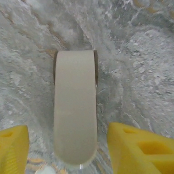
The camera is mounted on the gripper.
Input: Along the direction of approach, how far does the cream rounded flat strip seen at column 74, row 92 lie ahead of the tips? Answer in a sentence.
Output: In the pointing direction, the distance still to close between the jaws and the cream rounded flat strip seen at column 74, row 92 is 0.4 inches.
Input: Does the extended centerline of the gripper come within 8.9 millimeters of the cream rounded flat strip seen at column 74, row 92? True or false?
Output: False
